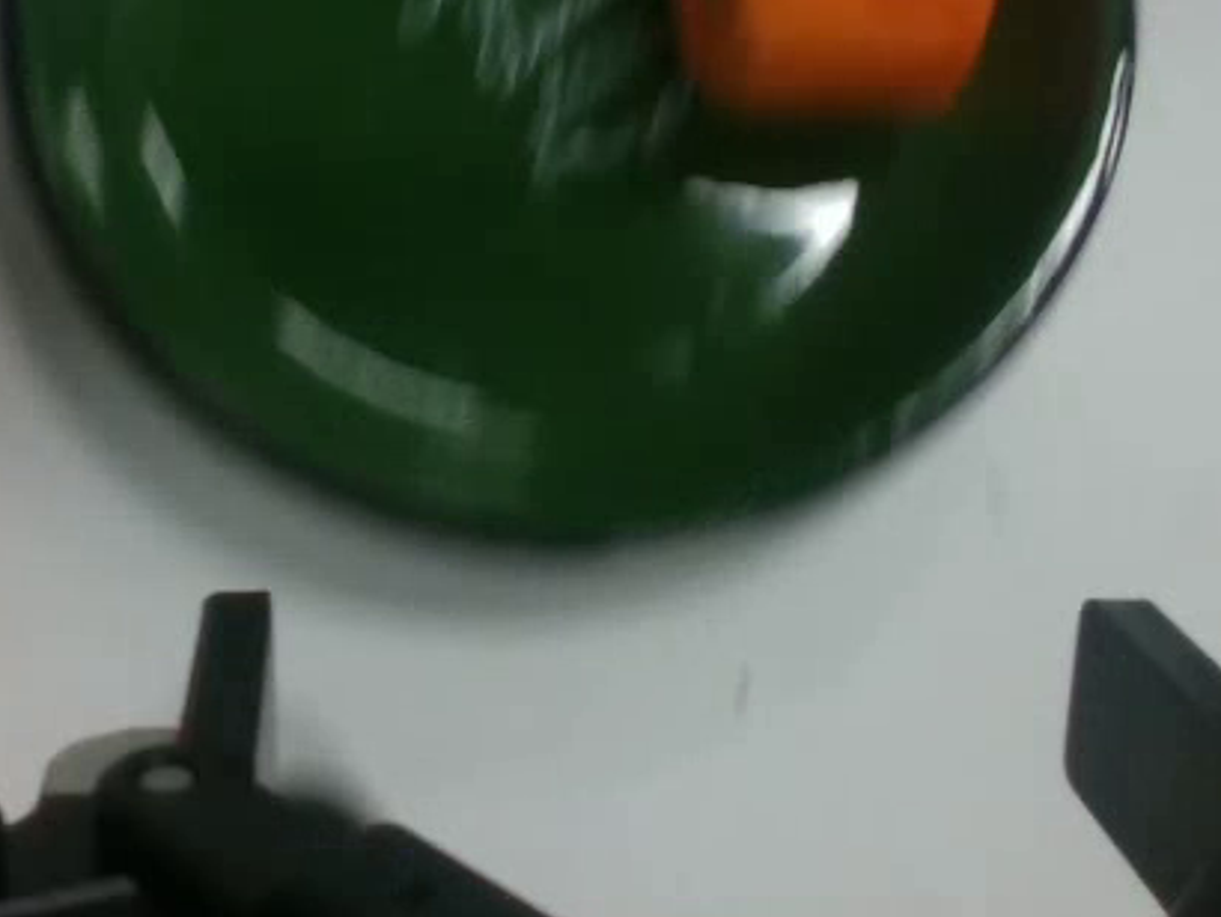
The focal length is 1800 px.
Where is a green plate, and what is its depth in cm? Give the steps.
Pixel: (311, 150)
Edges: (10, 77), (1133, 77)
Apparent size = 1133 − 10 = 1123 px
True size ≈ 23.0 cm
Depth = focal length × true size / apparent size = 1800 × 23.0 / 1123 = 36.9 cm
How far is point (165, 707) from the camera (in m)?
0.355
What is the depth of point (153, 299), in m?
0.360
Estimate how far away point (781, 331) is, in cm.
36.7
